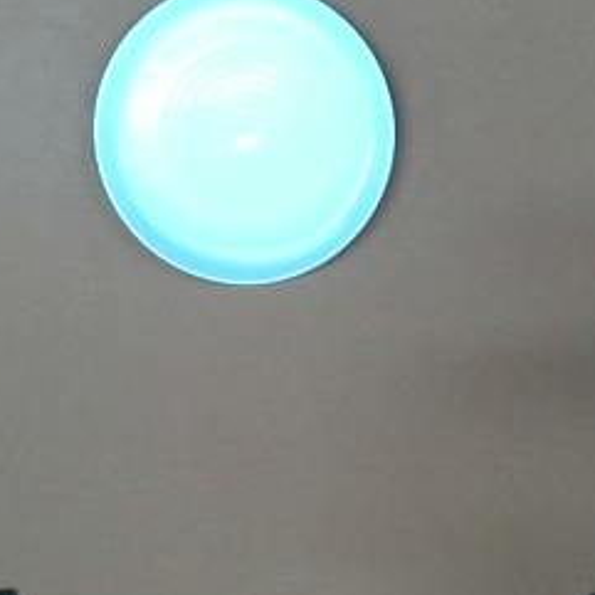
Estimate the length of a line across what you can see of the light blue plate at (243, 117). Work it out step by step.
Actual size ≈ 18.6 cm
Edges: (95, 132), (393, 132)
Size in pixels = 393 - 95 = 298 px
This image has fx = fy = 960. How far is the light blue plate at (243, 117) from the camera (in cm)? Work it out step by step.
Depth = focal length × actual size / size in pixels = 960 × 18.6 / 298 = 59.9 cm
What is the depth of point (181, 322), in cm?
62.6
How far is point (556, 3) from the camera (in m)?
0.59
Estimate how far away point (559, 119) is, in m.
0.60
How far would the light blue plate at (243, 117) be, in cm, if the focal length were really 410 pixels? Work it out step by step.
Depth = focal length × actual size / size in pixels = 410 × 18.6 / 298 = 25.6 cm
